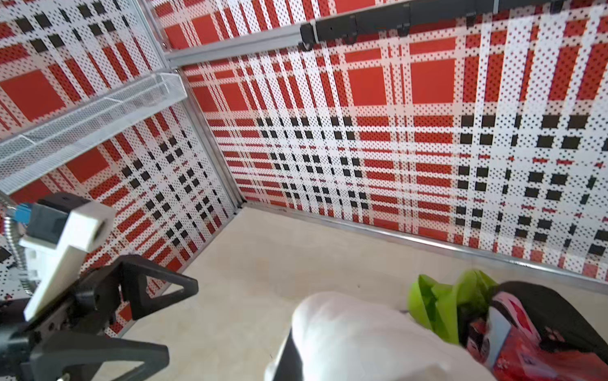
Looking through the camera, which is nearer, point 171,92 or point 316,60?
point 316,60

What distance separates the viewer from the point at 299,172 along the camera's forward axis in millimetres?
770

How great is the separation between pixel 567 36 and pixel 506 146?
165 millimetres

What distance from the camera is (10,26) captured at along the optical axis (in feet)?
1.65

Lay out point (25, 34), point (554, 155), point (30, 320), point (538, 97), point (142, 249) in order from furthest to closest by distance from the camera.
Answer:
1. point (142, 249)
2. point (25, 34)
3. point (554, 155)
4. point (538, 97)
5. point (30, 320)

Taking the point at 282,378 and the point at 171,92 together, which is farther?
the point at 171,92

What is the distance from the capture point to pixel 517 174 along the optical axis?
0.47 metres

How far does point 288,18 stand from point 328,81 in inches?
5.11

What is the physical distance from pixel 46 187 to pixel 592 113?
95.7cm

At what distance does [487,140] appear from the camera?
1.509 ft

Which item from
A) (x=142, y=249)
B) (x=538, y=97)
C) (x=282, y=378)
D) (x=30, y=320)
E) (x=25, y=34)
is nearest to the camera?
(x=282, y=378)

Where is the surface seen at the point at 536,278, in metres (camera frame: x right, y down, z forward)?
(0.440, 0.154, 0.507)

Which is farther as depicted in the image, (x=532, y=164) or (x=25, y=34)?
(x=25, y=34)

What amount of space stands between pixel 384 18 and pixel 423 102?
15.6 centimetres

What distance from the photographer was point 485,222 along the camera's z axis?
563 millimetres

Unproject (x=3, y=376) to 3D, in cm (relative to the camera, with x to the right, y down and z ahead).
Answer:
(-24.0, 13.9, 23.1)

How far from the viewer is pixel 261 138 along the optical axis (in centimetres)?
75.7

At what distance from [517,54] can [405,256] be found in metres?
0.40

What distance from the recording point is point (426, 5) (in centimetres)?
35.2

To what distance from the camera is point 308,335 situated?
8.6 centimetres

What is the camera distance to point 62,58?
567mm

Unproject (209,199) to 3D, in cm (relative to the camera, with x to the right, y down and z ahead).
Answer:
(-31.1, 2.5, 91.5)

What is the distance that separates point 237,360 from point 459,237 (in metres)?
0.53
